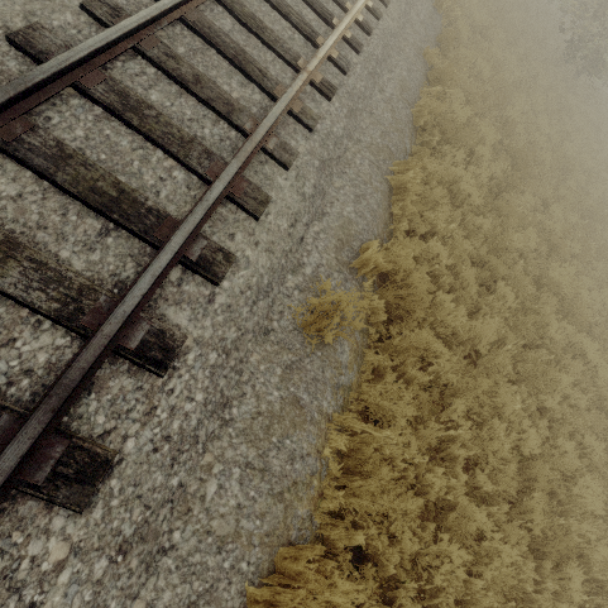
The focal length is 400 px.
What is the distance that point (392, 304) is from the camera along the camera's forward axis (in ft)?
18.4

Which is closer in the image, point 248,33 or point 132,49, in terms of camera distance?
point 132,49

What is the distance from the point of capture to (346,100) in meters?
6.60

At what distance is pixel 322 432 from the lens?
3.94 m

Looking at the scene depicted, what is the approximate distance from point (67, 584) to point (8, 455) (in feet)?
2.67

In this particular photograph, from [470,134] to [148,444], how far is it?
9477mm

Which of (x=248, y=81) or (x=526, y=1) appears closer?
(x=248, y=81)

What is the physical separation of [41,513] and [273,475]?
1.60 m

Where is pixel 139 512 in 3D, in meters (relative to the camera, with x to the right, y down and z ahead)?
(-1.08, 1.39, 2.68)

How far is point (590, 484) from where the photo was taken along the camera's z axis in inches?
234

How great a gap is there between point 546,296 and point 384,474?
598 cm

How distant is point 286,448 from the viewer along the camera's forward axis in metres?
3.53

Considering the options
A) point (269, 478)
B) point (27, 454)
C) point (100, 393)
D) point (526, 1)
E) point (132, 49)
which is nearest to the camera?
point (27, 454)

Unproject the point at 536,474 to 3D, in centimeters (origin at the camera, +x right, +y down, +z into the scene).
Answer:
(330, 242, 532)

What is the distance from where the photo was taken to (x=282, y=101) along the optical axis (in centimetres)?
517

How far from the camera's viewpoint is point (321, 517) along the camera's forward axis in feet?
11.7

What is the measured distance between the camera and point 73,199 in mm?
3438

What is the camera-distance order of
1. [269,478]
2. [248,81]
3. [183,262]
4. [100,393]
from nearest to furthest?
1. [100,393]
2. [269,478]
3. [183,262]
4. [248,81]

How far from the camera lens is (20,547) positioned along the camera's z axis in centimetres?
229

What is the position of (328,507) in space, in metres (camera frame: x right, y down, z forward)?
(0.25, 2.02, 3.85)

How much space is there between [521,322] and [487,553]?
13.5 ft

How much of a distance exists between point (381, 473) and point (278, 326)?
1803 millimetres

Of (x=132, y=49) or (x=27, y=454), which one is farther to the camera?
(x=132, y=49)
